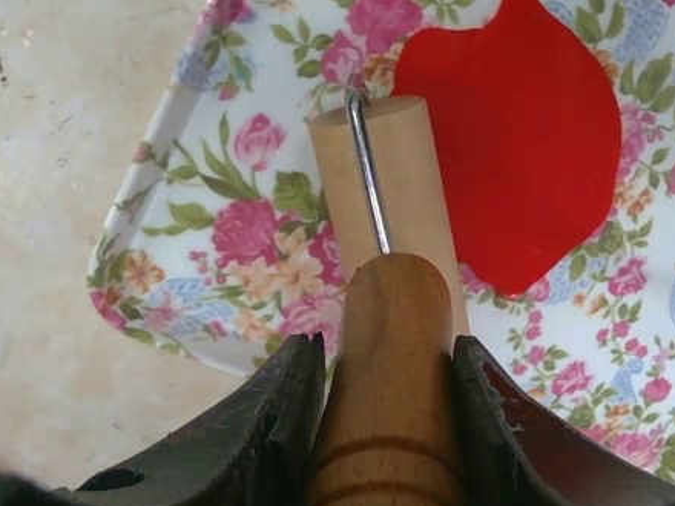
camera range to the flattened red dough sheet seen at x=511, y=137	10 inches
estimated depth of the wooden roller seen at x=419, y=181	8 inches
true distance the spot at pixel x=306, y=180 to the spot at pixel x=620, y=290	6 inches
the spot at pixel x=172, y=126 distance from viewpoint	9 inches
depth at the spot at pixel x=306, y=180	10 inches
